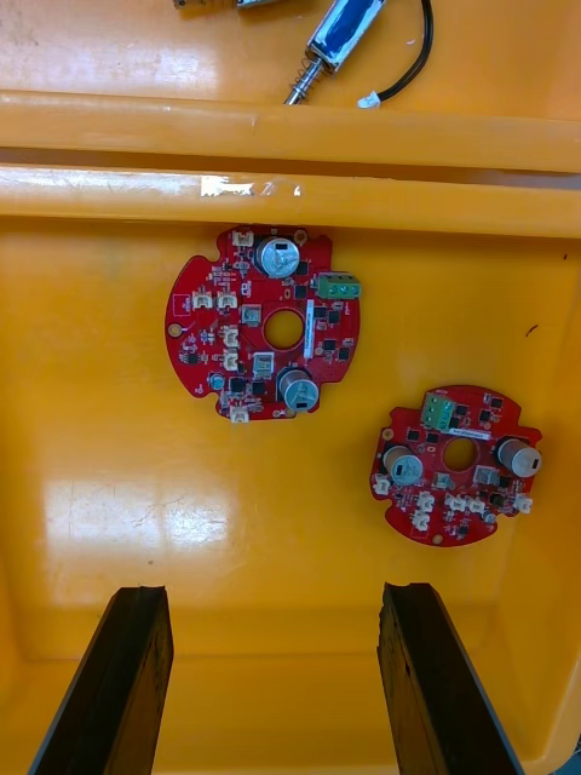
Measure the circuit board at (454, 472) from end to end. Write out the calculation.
Physical span ≈ 9.1 cm
Edges: (438, 545), (474, 386)
Apparent span = √((474 − 438)² + (545 − 386)²) = 163 px
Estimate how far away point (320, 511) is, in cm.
26.9
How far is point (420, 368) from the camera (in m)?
0.242
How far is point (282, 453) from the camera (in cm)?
25.4
